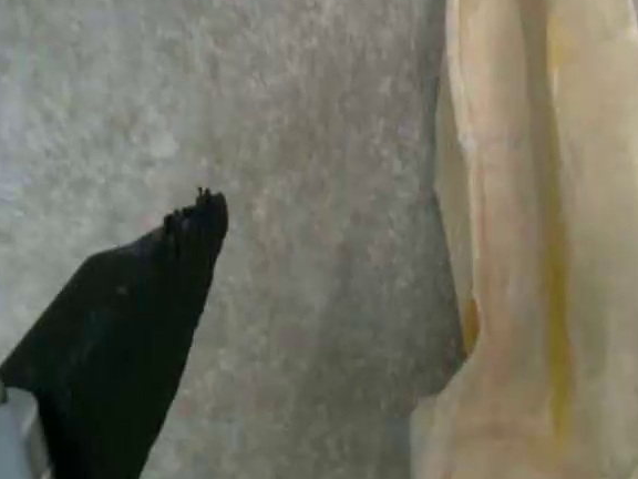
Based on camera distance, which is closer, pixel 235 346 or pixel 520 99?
pixel 520 99

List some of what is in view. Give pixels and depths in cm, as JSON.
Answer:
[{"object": "wrapper", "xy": [548, 260], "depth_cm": 16.1}]

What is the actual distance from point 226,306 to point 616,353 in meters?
0.139

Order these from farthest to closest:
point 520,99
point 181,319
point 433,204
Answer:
point 433,204
point 520,99
point 181,319

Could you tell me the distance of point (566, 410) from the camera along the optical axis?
0.153m

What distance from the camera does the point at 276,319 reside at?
0.209 meters

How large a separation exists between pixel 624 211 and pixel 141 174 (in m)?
0.184

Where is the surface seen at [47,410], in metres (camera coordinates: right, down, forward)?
(-0.034, 0.016, 0.076)

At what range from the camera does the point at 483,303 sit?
0.535ft

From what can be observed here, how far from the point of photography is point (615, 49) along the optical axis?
166mm

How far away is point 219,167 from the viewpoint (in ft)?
0.743

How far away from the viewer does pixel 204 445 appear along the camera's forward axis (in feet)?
0.676

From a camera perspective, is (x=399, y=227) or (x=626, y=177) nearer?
(x=626, y=177)

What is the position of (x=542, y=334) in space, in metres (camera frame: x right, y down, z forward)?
(0.069, 0.022, 0.159)

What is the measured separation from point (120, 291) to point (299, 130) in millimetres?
139

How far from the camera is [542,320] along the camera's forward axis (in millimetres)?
160

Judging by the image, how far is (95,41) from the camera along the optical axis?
251 mm

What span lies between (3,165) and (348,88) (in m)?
0.147
